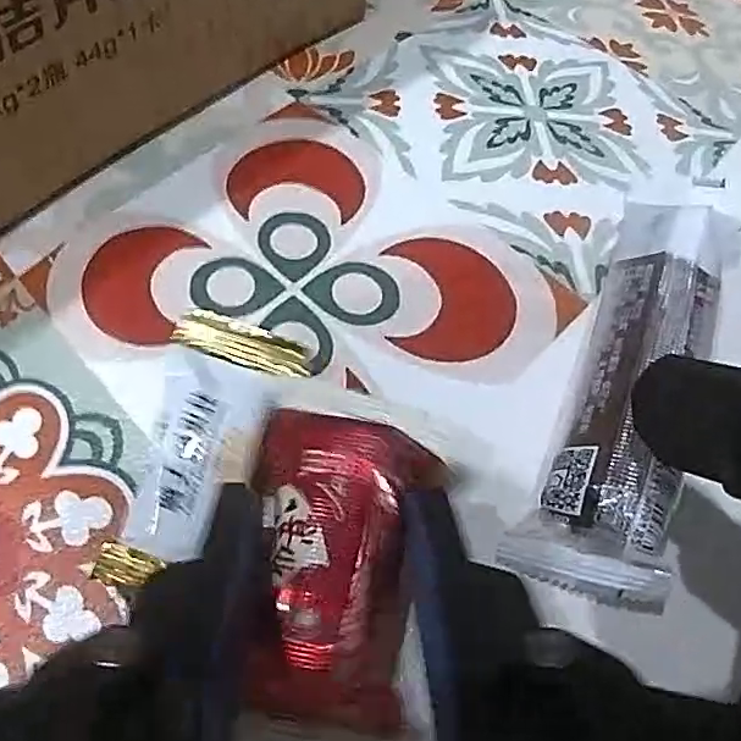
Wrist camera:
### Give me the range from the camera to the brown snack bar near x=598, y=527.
12.3 cm

